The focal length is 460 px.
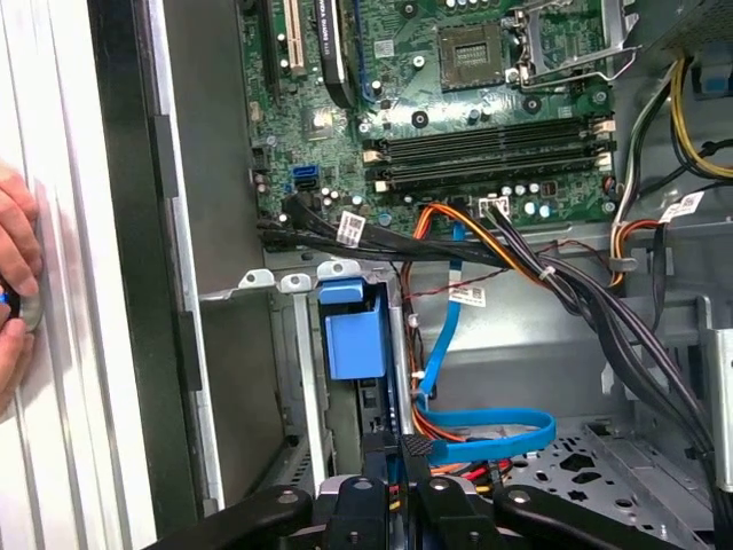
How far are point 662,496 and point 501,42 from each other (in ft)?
0.943

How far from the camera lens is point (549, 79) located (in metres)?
0.300

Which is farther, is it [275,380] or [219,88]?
[275,380]

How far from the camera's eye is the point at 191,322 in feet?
0.585

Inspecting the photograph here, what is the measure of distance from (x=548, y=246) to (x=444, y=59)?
147 mm

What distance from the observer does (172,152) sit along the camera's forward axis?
175 millimetres

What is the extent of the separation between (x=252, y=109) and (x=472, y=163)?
0.158 metres

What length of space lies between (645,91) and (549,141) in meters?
0.077

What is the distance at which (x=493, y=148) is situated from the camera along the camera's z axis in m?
0.301

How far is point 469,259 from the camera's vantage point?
0.861 feet

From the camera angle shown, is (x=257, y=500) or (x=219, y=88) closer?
(x=257, y=500)

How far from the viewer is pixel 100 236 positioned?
0.365m

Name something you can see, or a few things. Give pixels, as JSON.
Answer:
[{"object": "blue data cable", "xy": [493, 446]}]

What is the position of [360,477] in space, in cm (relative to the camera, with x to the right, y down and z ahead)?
(-0.1, 5.1, 11.7)

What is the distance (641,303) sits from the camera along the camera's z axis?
25.7 centimetres

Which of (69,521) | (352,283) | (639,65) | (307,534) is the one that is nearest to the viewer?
(307,534)

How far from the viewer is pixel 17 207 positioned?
345mm

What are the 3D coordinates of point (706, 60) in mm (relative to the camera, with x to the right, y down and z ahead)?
(222, -142, 291)
